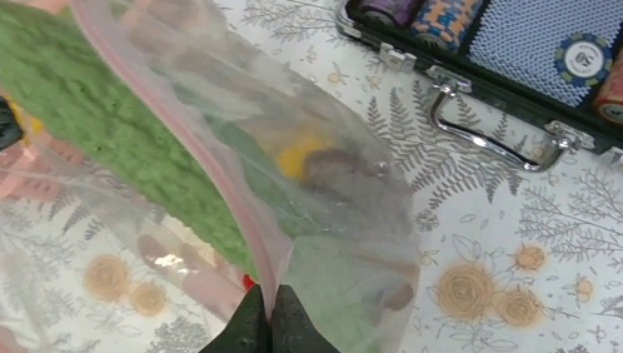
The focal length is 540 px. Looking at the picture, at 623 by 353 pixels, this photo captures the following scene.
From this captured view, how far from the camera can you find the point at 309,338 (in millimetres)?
100

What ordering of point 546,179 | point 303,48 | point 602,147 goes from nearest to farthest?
point 602,147 → point 546,179 → point 303,48

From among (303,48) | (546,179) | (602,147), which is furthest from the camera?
(303,48)

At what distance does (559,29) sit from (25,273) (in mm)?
471

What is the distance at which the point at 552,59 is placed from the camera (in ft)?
1.396

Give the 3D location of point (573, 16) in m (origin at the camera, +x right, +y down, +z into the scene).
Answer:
(0.195, -0.118, 0.431)

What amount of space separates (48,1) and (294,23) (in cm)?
32.3

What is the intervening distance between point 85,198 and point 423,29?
30.5 cm

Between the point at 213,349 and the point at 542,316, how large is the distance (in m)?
0.381

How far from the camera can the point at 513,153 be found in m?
0.431

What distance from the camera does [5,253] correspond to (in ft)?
1.461

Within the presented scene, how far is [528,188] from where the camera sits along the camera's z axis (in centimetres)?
43.4

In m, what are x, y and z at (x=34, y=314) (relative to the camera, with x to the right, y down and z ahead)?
(-0.236, 0.117, 0.433)

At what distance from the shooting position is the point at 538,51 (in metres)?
0.427

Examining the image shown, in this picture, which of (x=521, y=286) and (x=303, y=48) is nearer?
(x=521, y=286)

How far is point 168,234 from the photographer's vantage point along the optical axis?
1.449 ft

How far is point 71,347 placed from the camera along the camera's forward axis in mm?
426

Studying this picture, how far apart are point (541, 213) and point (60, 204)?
1.292ft

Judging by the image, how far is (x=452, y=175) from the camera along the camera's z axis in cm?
43.9

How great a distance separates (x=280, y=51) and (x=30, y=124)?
296 mm

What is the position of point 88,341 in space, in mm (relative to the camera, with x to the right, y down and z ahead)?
(-186, 136, 426)

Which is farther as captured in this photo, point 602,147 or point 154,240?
point 154,240
